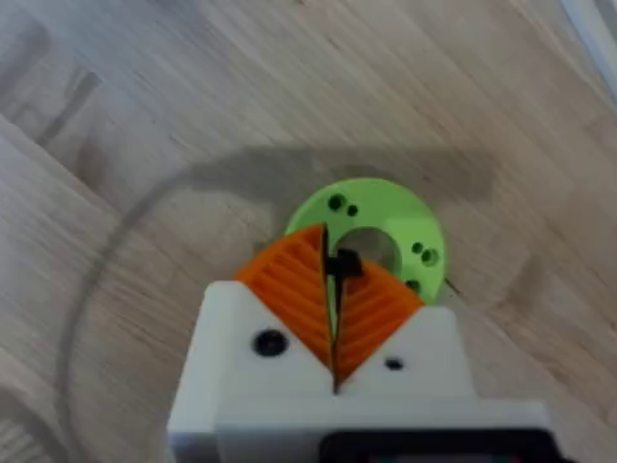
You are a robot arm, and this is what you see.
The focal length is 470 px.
Hey, which is nearer the camera, the screw at pixel [346, 268] or the point at [104, 263]?
The screw at pixel [346, 268].

Checking: how far is the point at [80, 75] from my camera right now? No need to be exact.
The depth is 242 millimeters.

Check whether the distance from the camera to the point at [454, 107] exceeds 380 millimeters. True or false?
false

Find the difference in distance from the camera, the point at [93, 131] versus the point at [197, 408]. No need to be exact.
Estimated 119 millimeters.

Is the point at [451, 120] in excess of 130 millimeters from the lens? True or false?
true

How far away does the point at [63, 121] sit from the point where this was shot? No need to be exact.
I'd estimate 243 millimeters.

